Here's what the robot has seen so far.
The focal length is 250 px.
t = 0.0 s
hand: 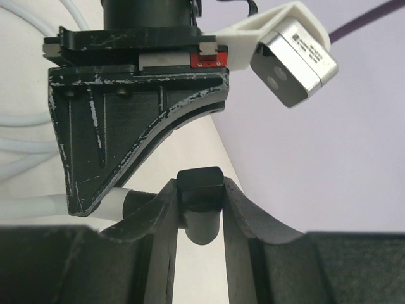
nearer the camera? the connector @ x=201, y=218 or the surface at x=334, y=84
the connector @ x=201, y=218
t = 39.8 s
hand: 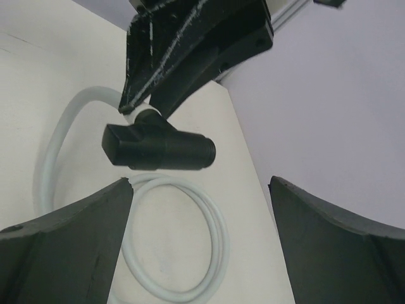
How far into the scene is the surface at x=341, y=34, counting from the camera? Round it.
0.66 metres
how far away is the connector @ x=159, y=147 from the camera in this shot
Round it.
0.13 metres
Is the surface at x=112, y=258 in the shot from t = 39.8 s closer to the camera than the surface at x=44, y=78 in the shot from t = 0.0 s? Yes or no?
yes
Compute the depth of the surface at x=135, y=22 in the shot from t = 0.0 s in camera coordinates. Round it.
0.13 metres
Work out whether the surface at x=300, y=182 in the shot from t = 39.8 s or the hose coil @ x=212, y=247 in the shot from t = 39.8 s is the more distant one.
the surface at x=300, y=182 in the shot from t = 39.8 s
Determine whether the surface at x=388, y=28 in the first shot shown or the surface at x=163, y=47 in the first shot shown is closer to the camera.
the surface at x=163, y=47 in the first shot shown
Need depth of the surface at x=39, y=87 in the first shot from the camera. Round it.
0.36 metres
